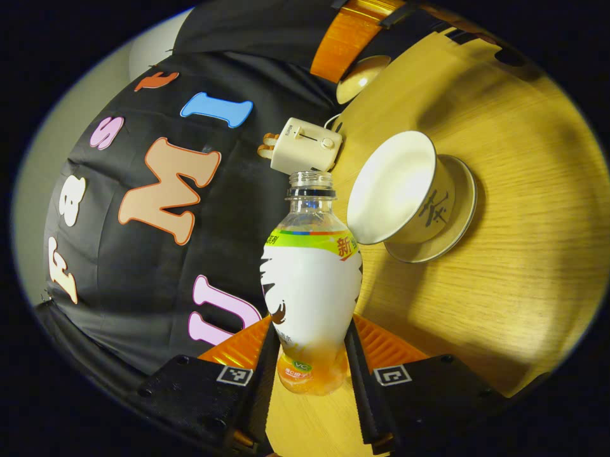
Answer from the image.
Estimate the distance between the camera and the spot at (316, 167). (Unit: cm) Roughly is fine. Return JSON.
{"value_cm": 53}
Need depth of the spot at (295, 294) from the camera. (Unit: cm) Roughly is fine. Return JSON.
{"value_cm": 9}
Relative to the camera, is the spot at (151, 253) nearer than the spot at (368, 364)? Return JSON.
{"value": false}
From where this photo was taken, how far away is the spot at (171, 160) (cm)? Roughly is fine. Return JSON.
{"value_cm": 59}
